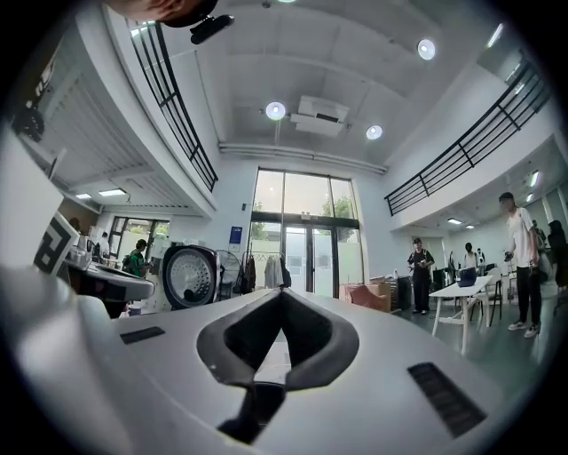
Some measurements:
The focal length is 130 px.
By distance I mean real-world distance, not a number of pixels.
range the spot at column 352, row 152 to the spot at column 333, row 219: 10 feet
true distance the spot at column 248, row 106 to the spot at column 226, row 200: 10 feet
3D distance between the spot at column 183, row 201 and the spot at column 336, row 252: 15 feet
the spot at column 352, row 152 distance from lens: 15 feet
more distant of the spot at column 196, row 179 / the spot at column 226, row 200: The spot at column 226, row 200
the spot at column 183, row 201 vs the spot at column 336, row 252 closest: The spot at column 183, row 201
